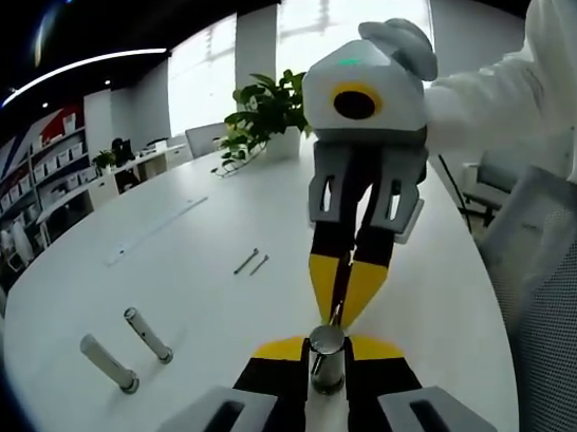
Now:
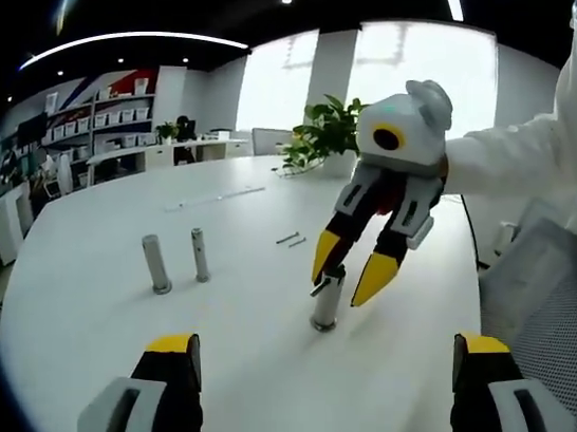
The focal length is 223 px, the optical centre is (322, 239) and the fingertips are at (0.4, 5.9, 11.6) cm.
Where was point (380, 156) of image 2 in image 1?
[348, 129]
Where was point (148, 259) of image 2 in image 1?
[96, 363]
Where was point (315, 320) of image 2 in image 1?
[318, 384]
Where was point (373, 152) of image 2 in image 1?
[337, 126]
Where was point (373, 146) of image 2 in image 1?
[336, 117]
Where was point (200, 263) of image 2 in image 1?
[153, 345]
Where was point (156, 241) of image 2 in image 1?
[94, 343]
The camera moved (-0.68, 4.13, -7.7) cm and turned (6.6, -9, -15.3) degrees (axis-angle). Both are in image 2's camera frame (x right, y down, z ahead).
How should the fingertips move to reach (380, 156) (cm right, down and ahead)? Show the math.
Match in image 1: (348, 129)
Lens distortion: small
Corrected for the turn = (348, 129) rotated by (-6.6, 9, 15.3) degrees = (407, 171)
Disparity in x = 407 - 380 = 27 px
Pixels from centre = 407 - 322 = 85 px
Depth = (focal length × move right - pixels from centre × move ahead) / disparity = (223 × (-0.68) - 85 × (-7.7)) / 27 = (-151.64 - (-654.5)) / 27 = 502.86 / 27 = 18.6 cm
Right of the camera ≈ 5.2 cm
Down from the camera ≈ -7.4 cm
From the fingertips = (right, down, depth) - fingertips = (5.2, -7.4, 18.6) - (0.4, 5.9, 11.6) = (4.8, -13.3, 7.0) cm
Between the fingers? no
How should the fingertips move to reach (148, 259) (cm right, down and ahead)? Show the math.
Match in image 1: (96, 363)
Lens distortion: too large to triangulate
Estimated depth ≈ 18.0 cm
Right of the camera ≈ -18.2 cm
Down from the camera ≈ 2.1 cm
From the fingertips = (right, down, depth) - fingertips = (-18.2, 2.1, 18.0) - (0.4, 5.9, 11.6) = (-18.6, -3.8, 6.4) cm
Between the fingers? no
